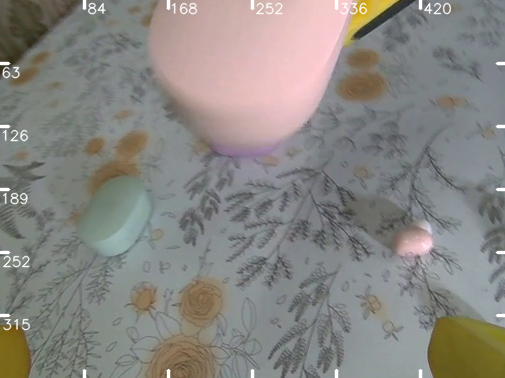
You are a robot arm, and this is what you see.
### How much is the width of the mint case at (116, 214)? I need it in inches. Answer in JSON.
{"value_in": 1.8}

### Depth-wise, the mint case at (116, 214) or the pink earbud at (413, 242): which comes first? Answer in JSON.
{"value": "pink earbud"}

